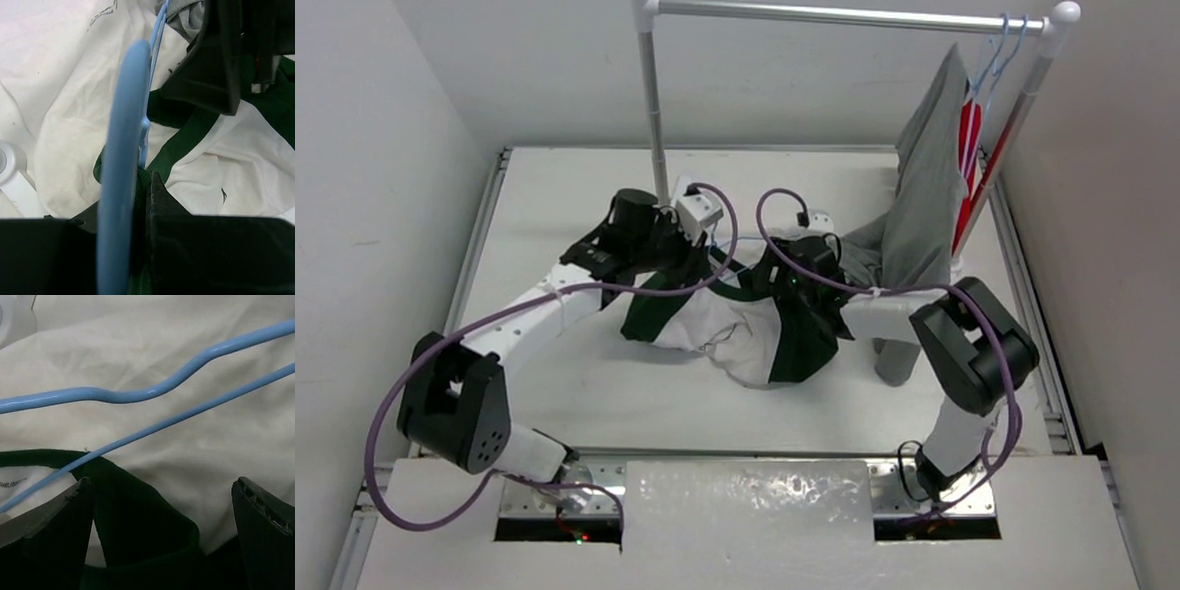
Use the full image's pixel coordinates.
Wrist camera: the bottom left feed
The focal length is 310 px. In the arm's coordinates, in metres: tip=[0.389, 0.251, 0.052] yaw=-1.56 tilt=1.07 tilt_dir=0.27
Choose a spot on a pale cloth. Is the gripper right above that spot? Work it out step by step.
Pale cloth: at (147, 410)
Where the gripper would land: (187, 485)
Error right in the image: about -0.025 m
Error up in the image: about 0.046 m
Image right, in the arm's axes = (cos(yaw), sin(yaw)) = (cos(-1.56), sin(-1.56)) = (0.011, -1.000)
Image up, in the arm's axes = (-sin(yaw), cos(yaw)) = (1.000, 0.011)
Move = error right * image right + error up * image up = -0.025 * (0.011, -1.000) + 0.046 * (1.000, 0.011) = (0.046, 0.026) m
New position = tip + move = (0.389, 0.251) + (0.046, 0.026) = (0.435, 0.277) m
Length of the move = sqrt(0.046^2 + 0.026^2) = 0.053 m
Lined up (within 0.02 m)? 0.053 >= 0.02, so no
